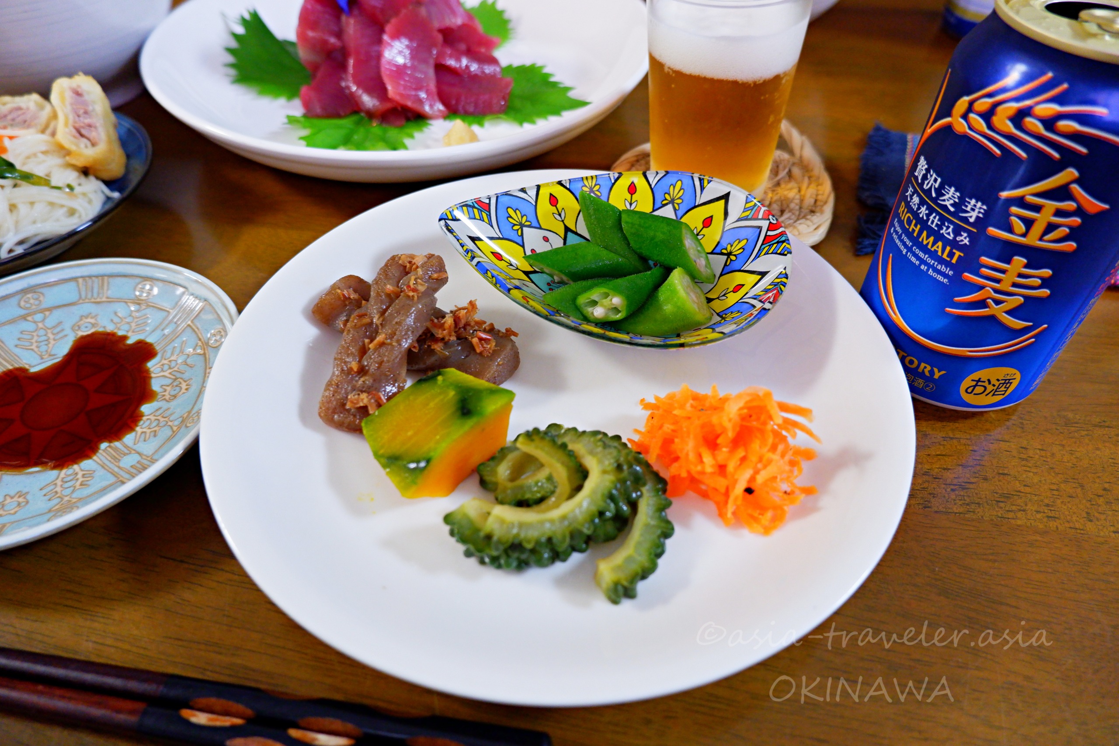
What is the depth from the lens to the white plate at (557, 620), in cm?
24.3
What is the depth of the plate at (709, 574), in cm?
24.3
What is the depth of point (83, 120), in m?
0.299
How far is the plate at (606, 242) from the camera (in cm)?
26.7
